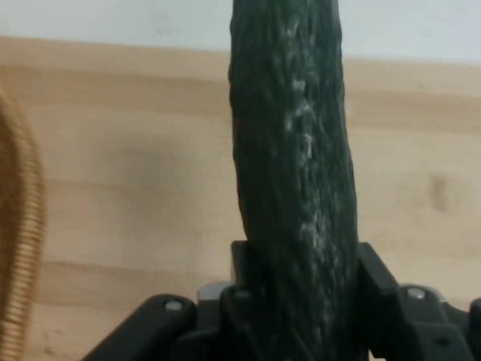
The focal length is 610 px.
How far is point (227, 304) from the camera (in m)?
0.130
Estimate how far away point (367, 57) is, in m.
0.372
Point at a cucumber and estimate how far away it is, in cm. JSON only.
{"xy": [293, 160], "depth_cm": 15.1}
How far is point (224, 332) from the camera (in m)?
0.132
